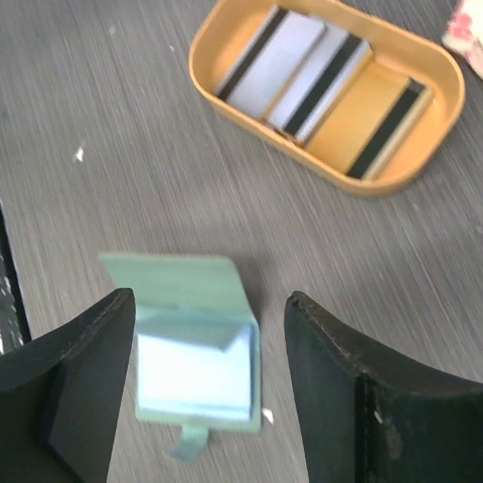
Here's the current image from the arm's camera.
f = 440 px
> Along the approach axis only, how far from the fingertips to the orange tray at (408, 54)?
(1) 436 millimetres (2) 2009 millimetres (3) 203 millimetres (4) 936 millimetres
(3) 203 millimetres
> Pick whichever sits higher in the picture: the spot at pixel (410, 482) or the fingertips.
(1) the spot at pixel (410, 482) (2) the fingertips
(2) the fingertips
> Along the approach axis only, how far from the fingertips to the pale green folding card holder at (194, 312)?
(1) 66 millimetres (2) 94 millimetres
(2) 94 millimetres
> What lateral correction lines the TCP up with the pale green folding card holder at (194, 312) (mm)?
Left 12 millimetres.
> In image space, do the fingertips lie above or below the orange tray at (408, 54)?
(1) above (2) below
(2) below
